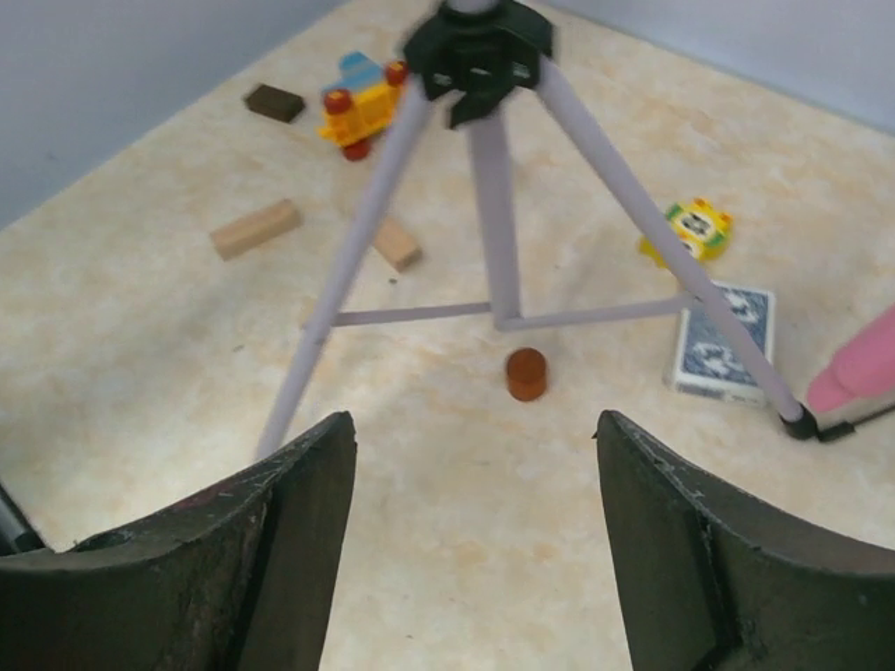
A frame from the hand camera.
Given the fingertips' 51 centimeters straight-line range, does the yellow toy @ 699,224 lie out of range?
A) Yes
B) No
=> B)
Compared with the blue card deck @ 708,373, is the yellow toy @ 699,224 down or up in the picture?
A) up
B) down
=> A)
Would moving the blue card deck @ 708,373 left or right bring it to the horizontal centre of the image?
A) right
B) left
=> B)
Will moving the gripper forward by 20 centimeters overshoot the blue card deck @ 708,373 at the fingertips?
A) No
B) Yes
=> B)
